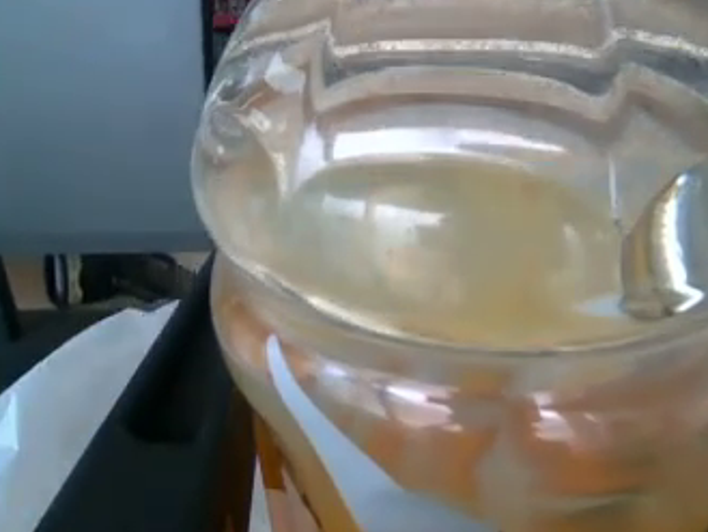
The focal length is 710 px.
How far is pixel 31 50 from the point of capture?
504 mm

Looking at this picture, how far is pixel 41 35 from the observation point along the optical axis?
500mm

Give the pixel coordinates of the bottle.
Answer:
(504, 278)

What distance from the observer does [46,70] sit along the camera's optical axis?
506 millimetres

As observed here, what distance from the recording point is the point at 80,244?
0.535m

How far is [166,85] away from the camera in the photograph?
50.0 cm

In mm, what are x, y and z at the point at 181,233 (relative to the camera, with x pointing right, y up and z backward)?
(-127, 24, -527)

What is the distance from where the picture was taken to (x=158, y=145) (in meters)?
0.515

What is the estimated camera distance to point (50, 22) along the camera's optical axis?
0.498 meters

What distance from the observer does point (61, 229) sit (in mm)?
533
